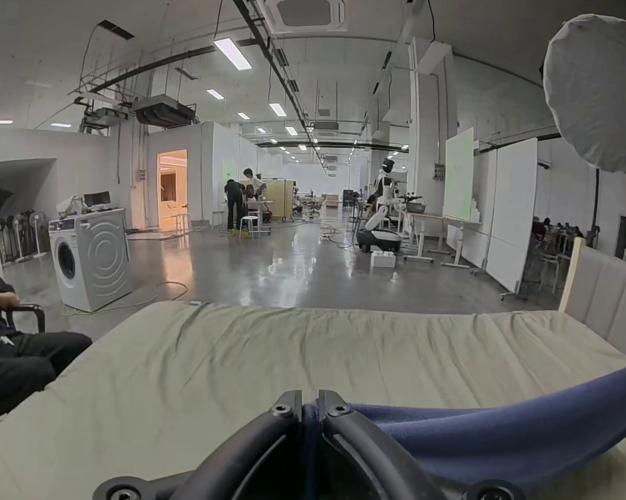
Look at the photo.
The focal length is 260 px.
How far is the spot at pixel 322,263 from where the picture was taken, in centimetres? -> About 358 centimetres.
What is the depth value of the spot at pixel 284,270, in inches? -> 128 inches or so.
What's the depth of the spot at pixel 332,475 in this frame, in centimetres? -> 7 centimetres.
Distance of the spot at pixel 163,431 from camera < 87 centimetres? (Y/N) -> Y.
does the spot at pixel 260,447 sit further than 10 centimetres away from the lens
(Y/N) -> N.
